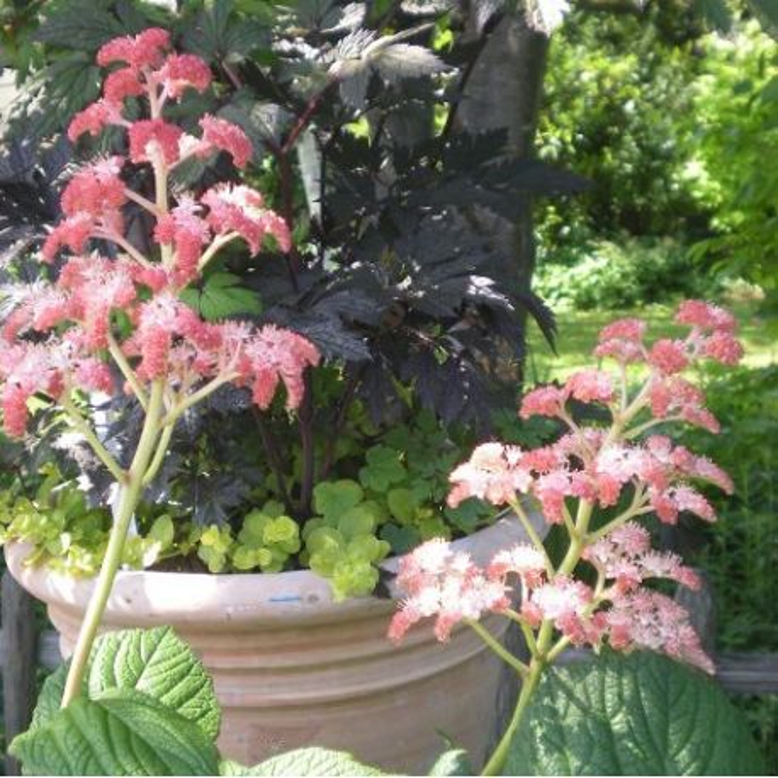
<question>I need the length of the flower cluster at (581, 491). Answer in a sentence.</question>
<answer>The real-world length of the flower cluster at (581, 491) comes to approximately 31 cm.</answer>
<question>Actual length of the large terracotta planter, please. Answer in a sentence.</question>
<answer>The object referred to as the large terracotta planter is roughly 51 cm long.</answer>
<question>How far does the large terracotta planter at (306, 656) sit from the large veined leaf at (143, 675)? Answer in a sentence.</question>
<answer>The large veined leaf at (143, 675) and the large terracotta planter at (306, 656) sit about 56 cm from each other.</answer>
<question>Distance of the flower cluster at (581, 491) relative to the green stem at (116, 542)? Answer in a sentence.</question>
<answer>As the crow flies, the green stem at (116, 542) to the flower cluster at (581, 491) is 32 cm.</answer>
